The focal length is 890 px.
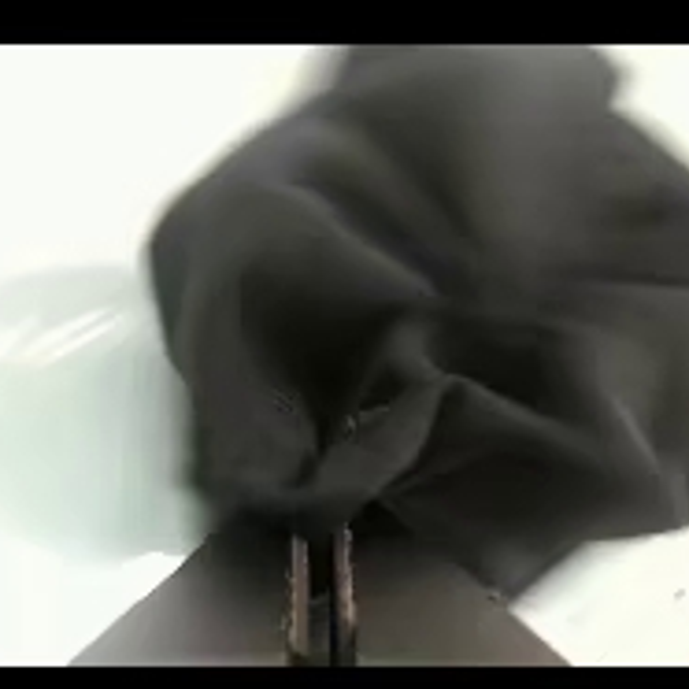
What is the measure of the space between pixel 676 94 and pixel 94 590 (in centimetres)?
34.2

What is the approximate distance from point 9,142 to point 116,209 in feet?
0.108

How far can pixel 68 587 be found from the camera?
24.9 centimetres

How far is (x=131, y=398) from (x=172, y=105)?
79 millimetres

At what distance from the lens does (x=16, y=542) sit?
23.1 centimetres

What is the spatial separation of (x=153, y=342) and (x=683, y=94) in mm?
311

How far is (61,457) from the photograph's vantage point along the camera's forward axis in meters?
0.231

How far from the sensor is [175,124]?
21.8 centimetres

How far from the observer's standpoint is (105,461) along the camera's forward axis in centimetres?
24.3

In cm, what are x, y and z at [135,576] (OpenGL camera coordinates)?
(-6.3, -7.0, -26.6)

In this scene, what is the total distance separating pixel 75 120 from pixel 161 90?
2.3 cm

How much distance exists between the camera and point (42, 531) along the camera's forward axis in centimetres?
23.5

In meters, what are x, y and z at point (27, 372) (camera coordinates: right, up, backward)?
(-0.077, -0.007, -0.215)

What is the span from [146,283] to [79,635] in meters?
0.108

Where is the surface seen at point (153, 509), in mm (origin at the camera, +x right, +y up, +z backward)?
(-57, -49, -263)

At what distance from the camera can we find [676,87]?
0.424 meters

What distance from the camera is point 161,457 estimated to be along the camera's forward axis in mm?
259

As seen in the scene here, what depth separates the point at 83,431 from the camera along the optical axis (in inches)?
9.21
